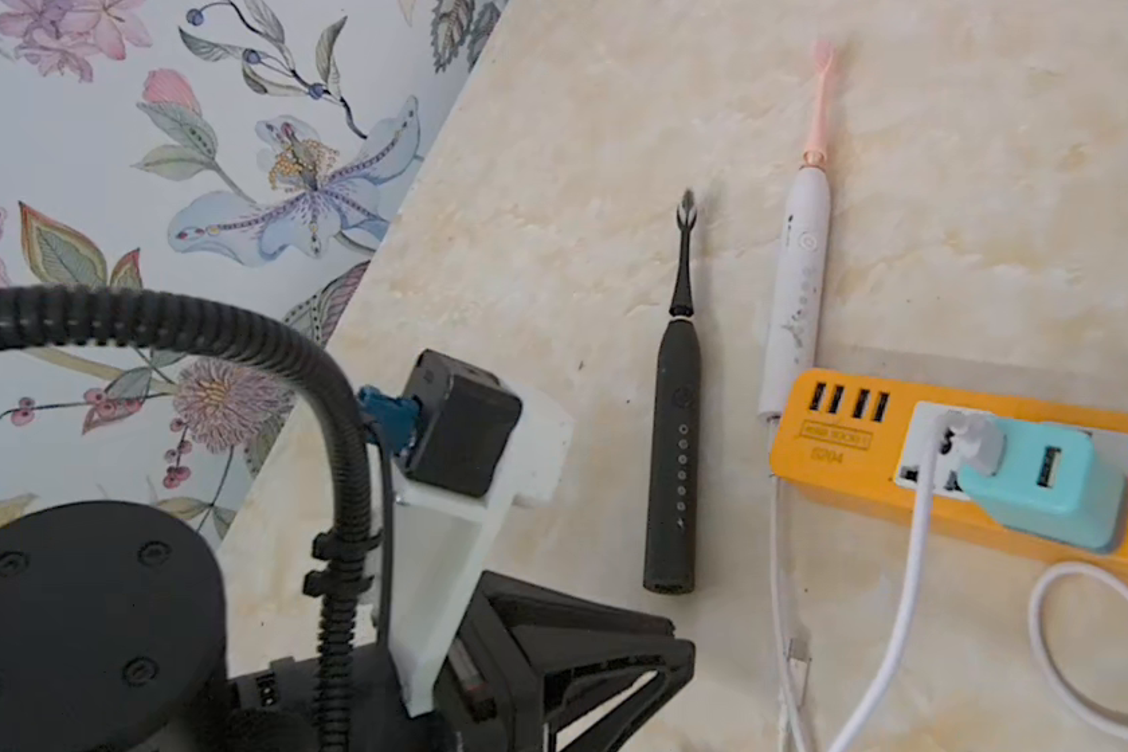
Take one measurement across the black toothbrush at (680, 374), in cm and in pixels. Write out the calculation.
Actual span ~ 21.6 cm
Opposite edges: (668, 592), (691, 192)
Apparent span = sqrt((691 - 668)**2 + (592 - 192)**2) = 401 px
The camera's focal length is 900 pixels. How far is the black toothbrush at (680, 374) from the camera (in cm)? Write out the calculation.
Depth = focal length * actual span / apparent span = 900 * 21.6 / 401 = 48.5 cm
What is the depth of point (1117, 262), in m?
0.371
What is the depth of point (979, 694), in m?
0.333
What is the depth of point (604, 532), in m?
0.476
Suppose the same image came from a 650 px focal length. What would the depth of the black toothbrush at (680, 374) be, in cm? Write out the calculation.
Depth = focal length * actual span / apparent span = 650 * 21.6 / 401 = 35.0 cm
